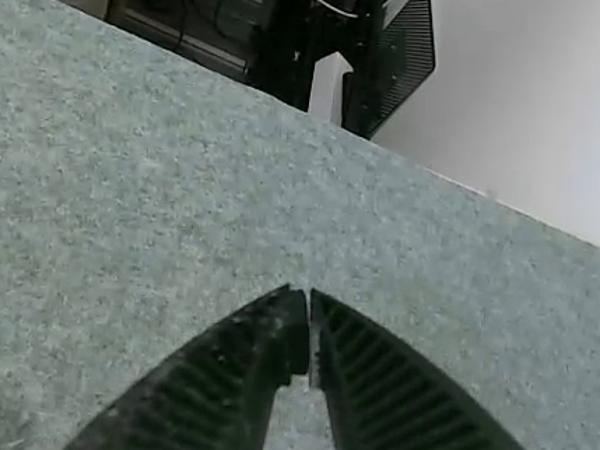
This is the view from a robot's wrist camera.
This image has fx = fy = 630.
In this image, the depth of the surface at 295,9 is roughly 1.39 metres.
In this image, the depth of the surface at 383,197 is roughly 0.53 metres.
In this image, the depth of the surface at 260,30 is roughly 1.33 metres.
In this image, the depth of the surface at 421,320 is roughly 0.49 metres.
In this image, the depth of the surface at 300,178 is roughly 0.50 metres.
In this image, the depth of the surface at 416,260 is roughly 0.51 metres.
